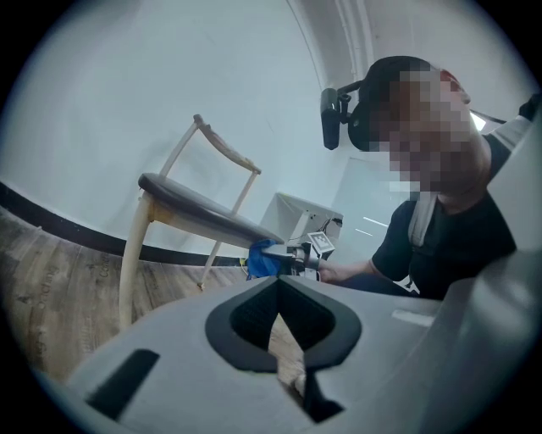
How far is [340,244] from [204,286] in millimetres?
1999

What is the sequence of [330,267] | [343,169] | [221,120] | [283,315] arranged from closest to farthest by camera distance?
[283,315]
[330,267]
[221,120]
[343,169]

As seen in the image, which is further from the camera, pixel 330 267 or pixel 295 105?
pixel 295 105

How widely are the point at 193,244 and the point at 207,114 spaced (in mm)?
718

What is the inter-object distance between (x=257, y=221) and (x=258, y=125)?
747 mm

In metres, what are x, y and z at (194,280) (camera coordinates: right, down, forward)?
(-0.441, 0.351, 0.582)

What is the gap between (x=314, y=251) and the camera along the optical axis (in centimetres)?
30.0

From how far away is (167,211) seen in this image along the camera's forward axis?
0.163 meters

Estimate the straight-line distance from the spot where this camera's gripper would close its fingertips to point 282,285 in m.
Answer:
0.015

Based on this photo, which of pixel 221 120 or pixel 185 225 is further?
pixel 221 120

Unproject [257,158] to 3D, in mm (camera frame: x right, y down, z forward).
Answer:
(-126, -410, 857)

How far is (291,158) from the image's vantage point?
3.916ft

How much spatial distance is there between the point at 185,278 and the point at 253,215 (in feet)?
2.135

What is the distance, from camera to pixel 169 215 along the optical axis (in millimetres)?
169

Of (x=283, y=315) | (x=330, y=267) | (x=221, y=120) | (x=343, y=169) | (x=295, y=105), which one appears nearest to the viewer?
(x=283, y=315)

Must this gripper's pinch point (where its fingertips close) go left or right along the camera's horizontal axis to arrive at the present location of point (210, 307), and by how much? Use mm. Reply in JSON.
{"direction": "left", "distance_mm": 45}

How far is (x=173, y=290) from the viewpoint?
16.66 inches

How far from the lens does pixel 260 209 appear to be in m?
1.071

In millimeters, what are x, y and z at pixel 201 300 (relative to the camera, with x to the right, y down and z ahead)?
(-46, 53, 64)

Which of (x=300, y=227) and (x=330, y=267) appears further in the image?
(x=300, y=227)

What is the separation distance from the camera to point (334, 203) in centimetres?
217.3

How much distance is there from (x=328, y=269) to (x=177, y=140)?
2.469 ft

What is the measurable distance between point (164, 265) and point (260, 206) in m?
0.783

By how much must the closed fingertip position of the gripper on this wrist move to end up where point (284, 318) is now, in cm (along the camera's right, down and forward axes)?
(0.0, 3.4, -1.9)

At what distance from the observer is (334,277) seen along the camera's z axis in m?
0.287

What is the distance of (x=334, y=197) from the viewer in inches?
87.22

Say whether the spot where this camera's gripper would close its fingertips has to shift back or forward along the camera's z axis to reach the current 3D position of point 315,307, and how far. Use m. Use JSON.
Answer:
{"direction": "back", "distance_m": 0.045}
